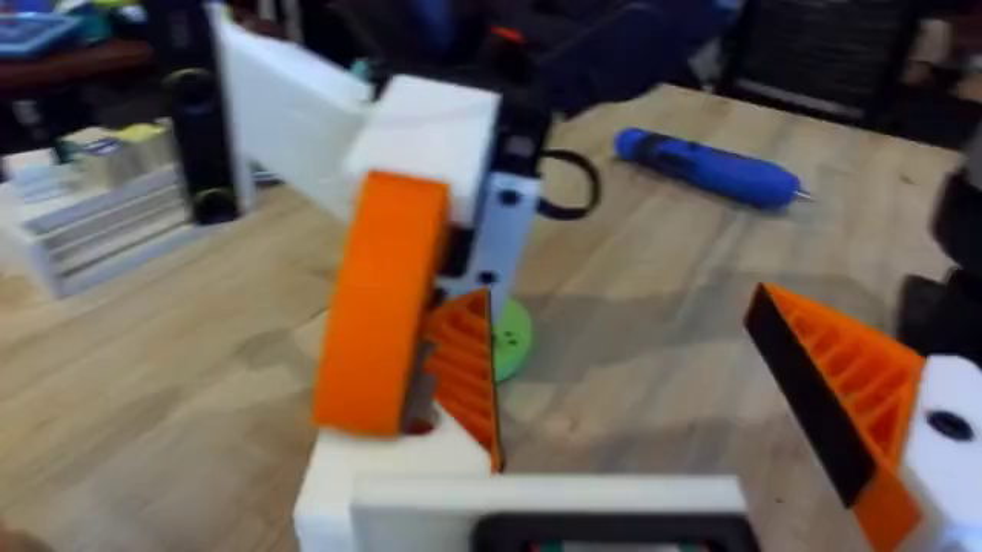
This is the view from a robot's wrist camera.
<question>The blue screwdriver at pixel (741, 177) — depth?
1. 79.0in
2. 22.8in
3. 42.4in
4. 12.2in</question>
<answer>2</answer>
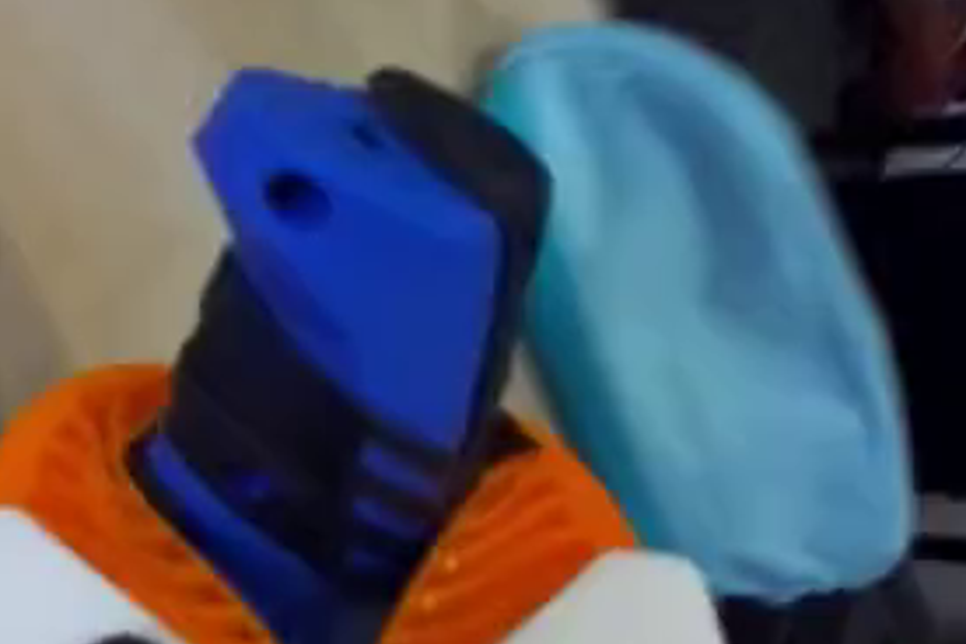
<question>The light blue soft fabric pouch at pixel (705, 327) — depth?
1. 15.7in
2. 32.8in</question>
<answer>1</answer>
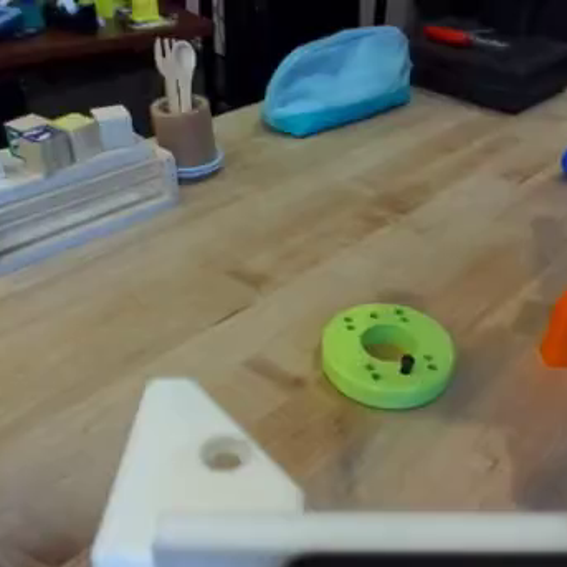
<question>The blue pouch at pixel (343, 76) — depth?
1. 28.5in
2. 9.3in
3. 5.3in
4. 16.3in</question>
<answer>1</answer>
